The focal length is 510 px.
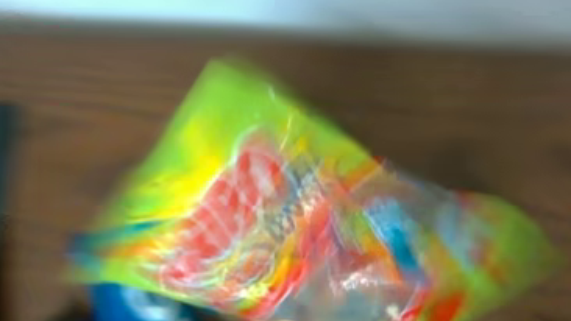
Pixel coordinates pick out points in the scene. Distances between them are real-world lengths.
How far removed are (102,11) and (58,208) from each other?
0.139m

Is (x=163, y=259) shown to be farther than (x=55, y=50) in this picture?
No

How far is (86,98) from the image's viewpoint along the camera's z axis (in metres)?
0.337

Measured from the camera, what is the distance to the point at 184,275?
0.987 feet

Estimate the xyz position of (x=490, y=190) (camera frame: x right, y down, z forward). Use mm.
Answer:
(128, 19, 319)

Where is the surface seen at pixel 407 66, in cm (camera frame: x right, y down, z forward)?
(8.0, -6.2, 33.9)

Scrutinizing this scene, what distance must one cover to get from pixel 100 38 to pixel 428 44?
222mm

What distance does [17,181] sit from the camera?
0.324 metres

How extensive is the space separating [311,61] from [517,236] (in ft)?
0.559

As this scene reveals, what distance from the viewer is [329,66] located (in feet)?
1.115

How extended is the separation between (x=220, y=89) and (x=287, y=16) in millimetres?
67

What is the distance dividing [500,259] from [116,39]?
0.288 meters

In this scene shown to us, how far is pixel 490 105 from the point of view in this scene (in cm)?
33.2

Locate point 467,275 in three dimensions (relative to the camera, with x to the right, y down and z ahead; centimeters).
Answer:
(11.0, 7.0, 30.6)

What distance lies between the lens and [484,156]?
32.4 cm

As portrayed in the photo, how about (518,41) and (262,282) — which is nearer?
(262,282)

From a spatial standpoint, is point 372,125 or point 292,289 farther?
point 372,125

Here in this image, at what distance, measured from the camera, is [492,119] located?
0.330 m

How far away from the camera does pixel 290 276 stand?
304 mm

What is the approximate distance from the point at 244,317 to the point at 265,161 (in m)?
0.097

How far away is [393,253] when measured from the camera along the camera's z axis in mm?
308
